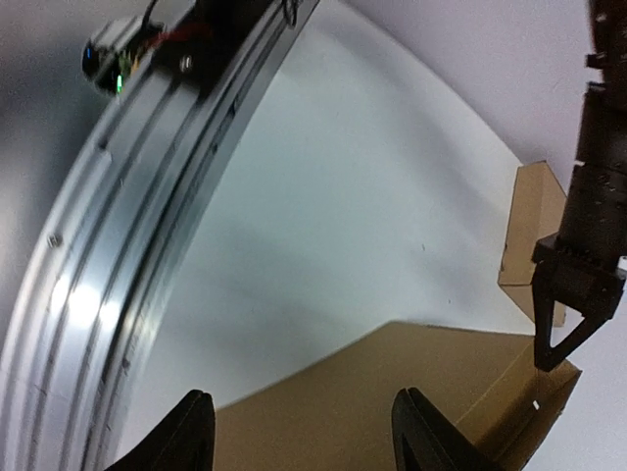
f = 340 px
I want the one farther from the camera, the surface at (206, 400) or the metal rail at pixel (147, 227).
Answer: the metal rail at pixel (147, 227)
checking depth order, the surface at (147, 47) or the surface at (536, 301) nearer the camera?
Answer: the surface at (536, 301)
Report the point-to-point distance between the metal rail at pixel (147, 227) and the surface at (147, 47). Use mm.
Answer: 182 millimeters
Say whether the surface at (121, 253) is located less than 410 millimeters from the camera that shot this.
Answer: yes
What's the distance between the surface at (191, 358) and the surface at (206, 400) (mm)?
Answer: 197 millimeters
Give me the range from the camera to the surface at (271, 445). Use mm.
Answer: 202 millimeters
